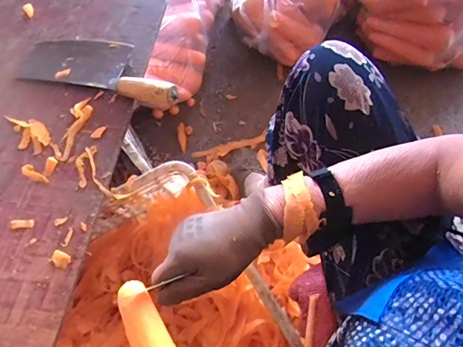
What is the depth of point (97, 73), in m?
0.544
